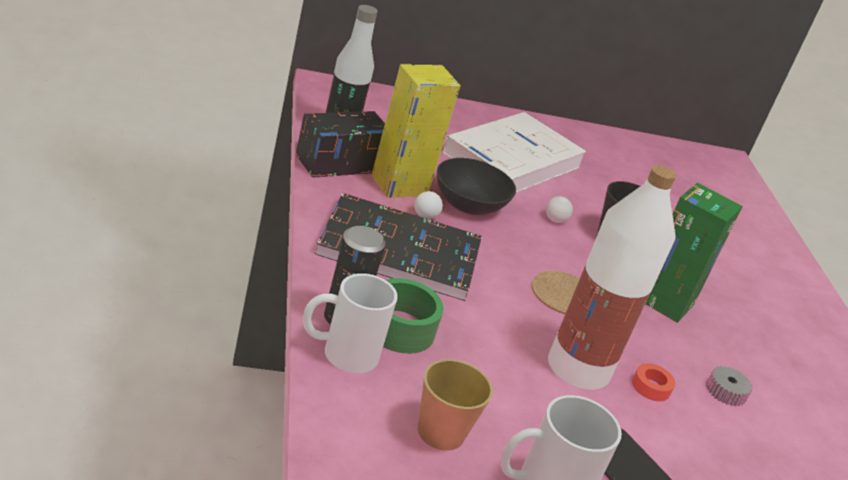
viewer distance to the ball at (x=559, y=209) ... 5.6ft.
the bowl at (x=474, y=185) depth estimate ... 5.7ft.
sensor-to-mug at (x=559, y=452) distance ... 3.7ft.
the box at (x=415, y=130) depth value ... 5.2ft.
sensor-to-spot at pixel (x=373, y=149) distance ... 5.5ft.
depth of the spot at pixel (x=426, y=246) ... 5.0ft.
